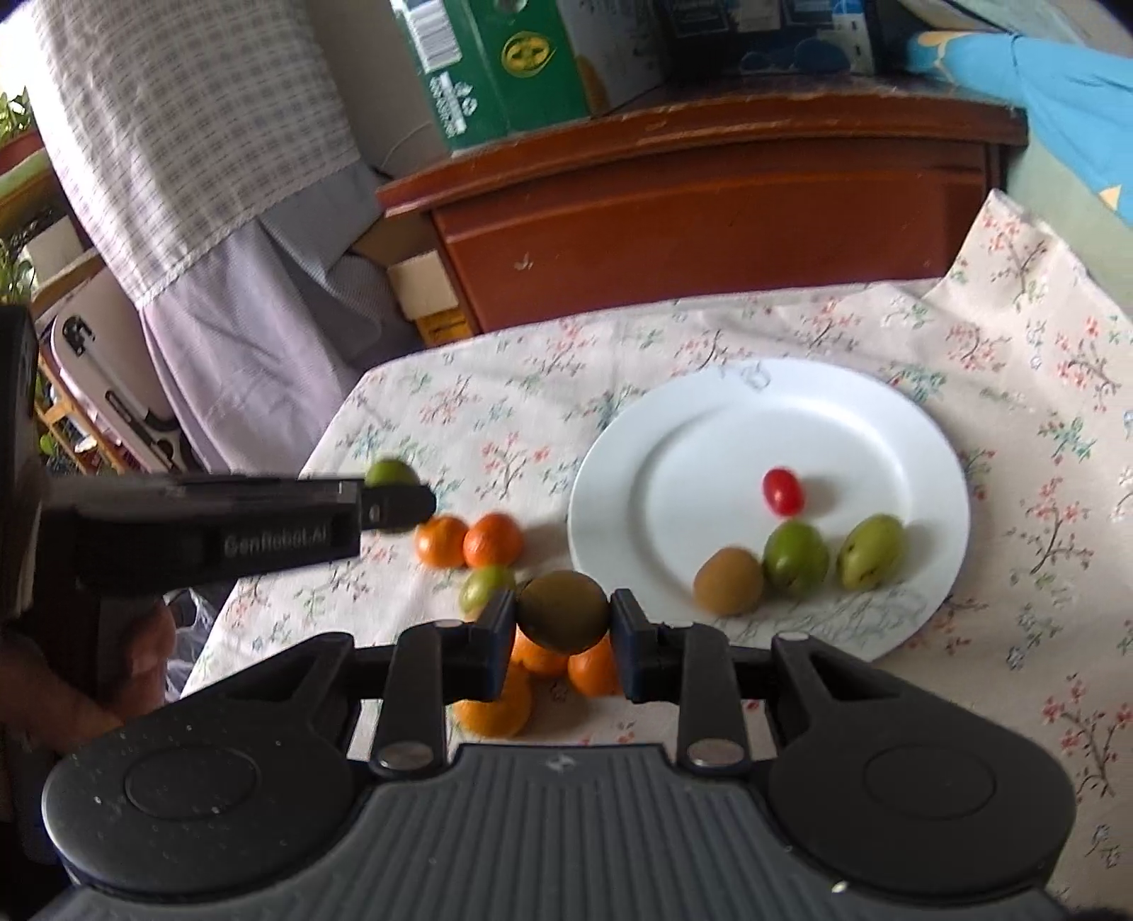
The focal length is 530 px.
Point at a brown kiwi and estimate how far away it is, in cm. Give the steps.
Location: (564, 611)
Opposite edges: (548, 572), (579, 654)
Size in pixels = sqrt((579 - 548)**2 + (654 - 572)**2) = 88 px
Real size ~ 2.3 cm
Distance from the camera = focal length * real size / size in pixels = 530 * 2.3 / 88 = 13.9 cm
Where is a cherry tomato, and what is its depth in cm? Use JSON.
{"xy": [783, 491], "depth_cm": 23.5}
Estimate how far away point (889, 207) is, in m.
0.28
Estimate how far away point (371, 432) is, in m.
0.42
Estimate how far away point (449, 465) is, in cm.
35.6
